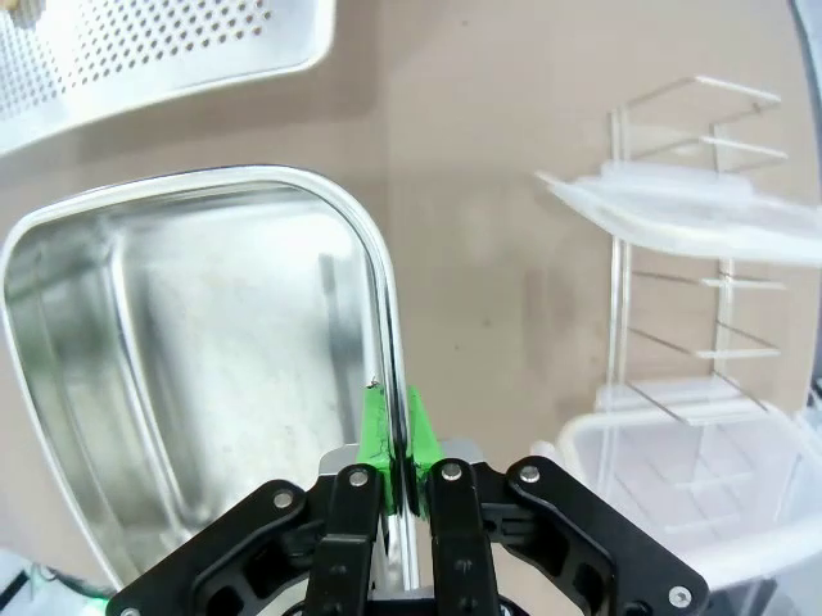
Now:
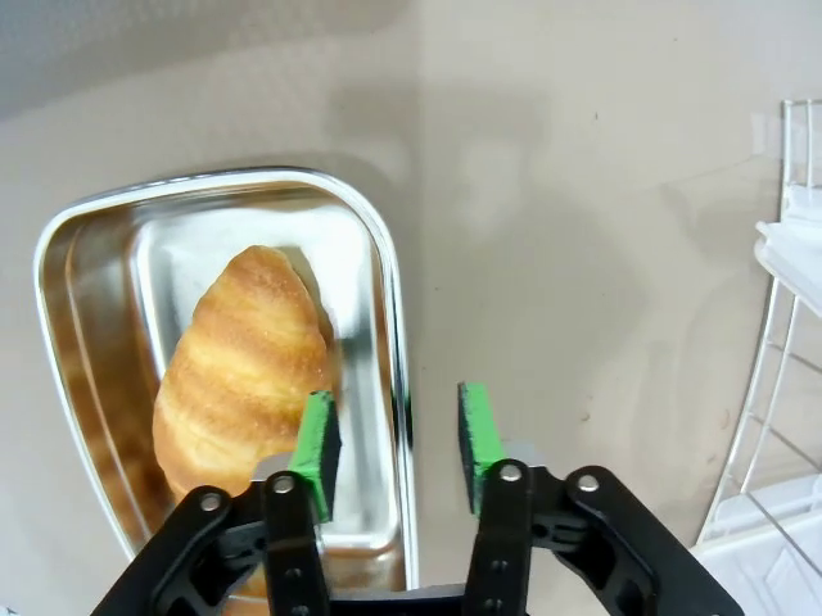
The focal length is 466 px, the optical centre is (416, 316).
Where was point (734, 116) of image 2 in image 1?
[568, 127]
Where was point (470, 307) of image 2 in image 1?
[408, 255]
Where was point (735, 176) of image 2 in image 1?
[572, 164]
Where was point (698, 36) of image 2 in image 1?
[541, 82]
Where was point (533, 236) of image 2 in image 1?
[441, 212]
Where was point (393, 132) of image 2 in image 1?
[361, 161]
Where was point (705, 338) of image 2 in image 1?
[565, 268]
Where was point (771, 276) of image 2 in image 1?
[610, 225]
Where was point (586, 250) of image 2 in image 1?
[474, 217]
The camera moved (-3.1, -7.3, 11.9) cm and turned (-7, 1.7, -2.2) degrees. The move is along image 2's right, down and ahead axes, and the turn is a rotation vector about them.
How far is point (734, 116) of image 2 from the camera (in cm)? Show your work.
Match in image 1: (568, 127)
Lens distortion: too large to triangulate
Estimated depth: about 14.7 cm
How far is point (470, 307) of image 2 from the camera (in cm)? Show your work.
Match in image 1: (408, 255)
Lens distortion: small
Without the rotation = (408, 255) rotated by (7, -1.7, 2.2) degrees = (397, 195)
Disparity in y = 195 - 307 = -112 px
Pixels from centre = 195 - 316 = -121 px
Depth = (focal length * move down - pixels from centre * move ahead) / disparity = (466 * (-7.3) - (-121) * 11.9) / (-112) = (-3401.8 - (-1439.9)) / (-112) = -1961.9 / (-112) = 17.5 cm
